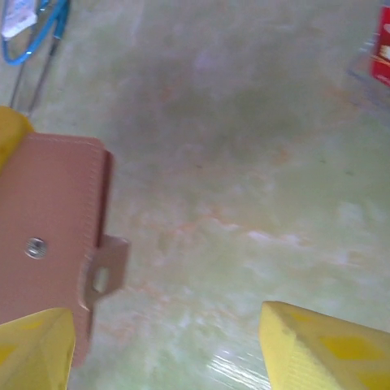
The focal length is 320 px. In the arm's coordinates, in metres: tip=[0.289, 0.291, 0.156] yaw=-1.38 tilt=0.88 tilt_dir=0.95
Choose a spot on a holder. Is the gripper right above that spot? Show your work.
Holder: pixel (18, 261)
Going straight down, the gripper lands at: (307, 276)
Error right in the picture ≈ -0.081 m
Error up in the picture ≈ 0.016 m
Picture right, in the arm's axes = (cos(yaw), sin(yaw)) = (cos(-1.38), sin(-1.38)) = (0.190, -0.982)
Picture up, in the arm's axes = (-sin(yaw), cos(yaw)) = (0.982, 0.190)
Move = error right × picture right + error up × picture up = -0.081 × (0.190, -0.982) + 0.016 × (0.982, 0.190) = (0.000, 0.083) m
Target = tip + move = (0.289, 0.291) + (0.000, 0.083) = (0.289, 0.374) m
Length of the move = √(0.000² + 0.083²) = 0.083 m
Lined up (within 0.02 m)? 0.083 ≥ 0.02, so no
